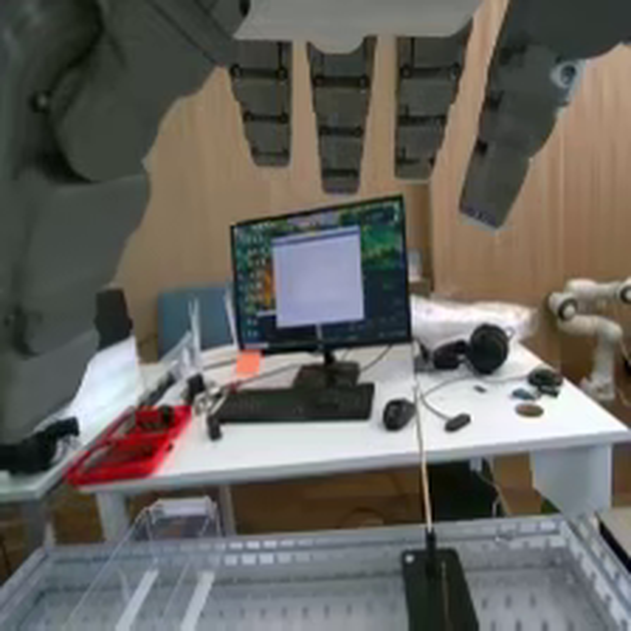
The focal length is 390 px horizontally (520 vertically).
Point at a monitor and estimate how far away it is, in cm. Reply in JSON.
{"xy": [325, 280], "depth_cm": 117.7}
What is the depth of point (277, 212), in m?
2.819
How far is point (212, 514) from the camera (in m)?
0.520
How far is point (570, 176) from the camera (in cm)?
255.0
